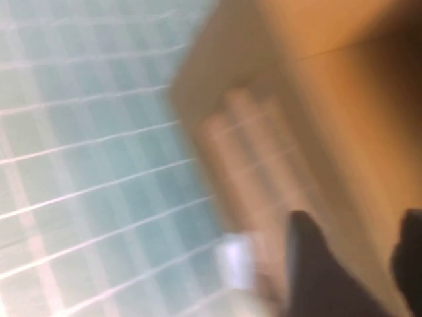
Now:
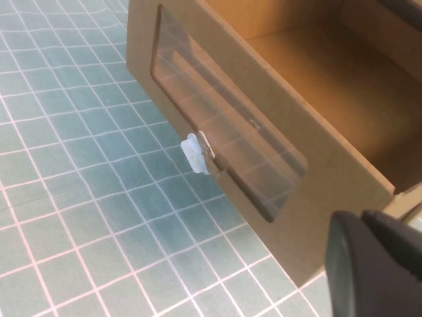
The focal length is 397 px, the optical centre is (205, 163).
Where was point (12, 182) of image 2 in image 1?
out of view
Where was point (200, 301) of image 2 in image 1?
out of view
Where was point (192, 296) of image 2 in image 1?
out of view
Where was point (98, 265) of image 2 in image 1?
out of view
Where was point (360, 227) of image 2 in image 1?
on the gripper
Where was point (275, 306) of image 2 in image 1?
out of view
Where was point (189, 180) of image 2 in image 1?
[196, 215]
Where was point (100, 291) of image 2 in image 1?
out of view
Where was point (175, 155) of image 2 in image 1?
[181, 178]
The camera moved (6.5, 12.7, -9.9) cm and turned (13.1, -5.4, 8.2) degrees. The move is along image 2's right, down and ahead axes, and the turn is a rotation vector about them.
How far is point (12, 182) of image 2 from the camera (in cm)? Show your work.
In image 1: out of view, so can't triangulate
Estimated depth ≈ 42.7 cm
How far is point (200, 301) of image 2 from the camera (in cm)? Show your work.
In image 1: out of view, so can't triangulate
Estimated depth ≈ 39.5 cm
